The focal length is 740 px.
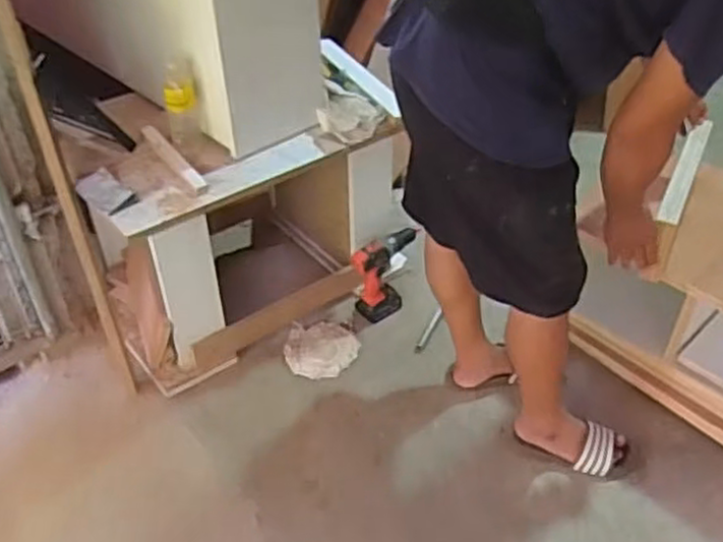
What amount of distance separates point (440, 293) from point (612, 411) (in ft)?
1.656

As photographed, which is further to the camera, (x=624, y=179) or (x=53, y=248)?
(x=53, y=248)

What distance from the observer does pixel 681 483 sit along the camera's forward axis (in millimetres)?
1582

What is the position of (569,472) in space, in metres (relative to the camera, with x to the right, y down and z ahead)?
(0.447, 0.432, 1.577)

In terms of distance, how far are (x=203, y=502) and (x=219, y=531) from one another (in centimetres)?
7.8

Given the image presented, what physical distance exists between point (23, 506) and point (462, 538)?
953 millimetres

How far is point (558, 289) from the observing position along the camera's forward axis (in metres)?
1.286

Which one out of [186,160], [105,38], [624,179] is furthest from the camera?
[105,38]

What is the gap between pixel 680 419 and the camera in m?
1.632

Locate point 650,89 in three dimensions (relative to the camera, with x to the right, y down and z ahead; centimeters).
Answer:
(40.8, -25.5, 103.4)

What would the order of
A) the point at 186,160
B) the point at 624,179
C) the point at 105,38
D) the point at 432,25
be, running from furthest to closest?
the point at 105,38 > the point at 186,160 > the point at 624,179 > the point at 432,25

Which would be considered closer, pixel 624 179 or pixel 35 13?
pixel 624 179

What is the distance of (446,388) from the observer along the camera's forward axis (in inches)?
71.49

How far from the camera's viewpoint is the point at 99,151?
5.361ft

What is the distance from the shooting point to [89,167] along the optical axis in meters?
1.629

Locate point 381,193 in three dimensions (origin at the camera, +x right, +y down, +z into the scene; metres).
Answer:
(0.052, -0.196, 1.876)

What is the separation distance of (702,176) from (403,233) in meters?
0.729

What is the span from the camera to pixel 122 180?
61.12 inches

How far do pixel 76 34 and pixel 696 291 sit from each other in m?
1.526

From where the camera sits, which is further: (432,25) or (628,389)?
(628,389)

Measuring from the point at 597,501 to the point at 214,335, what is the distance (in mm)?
921

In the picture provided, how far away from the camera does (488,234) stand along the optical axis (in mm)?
1255

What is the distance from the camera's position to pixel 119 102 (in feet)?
5.701
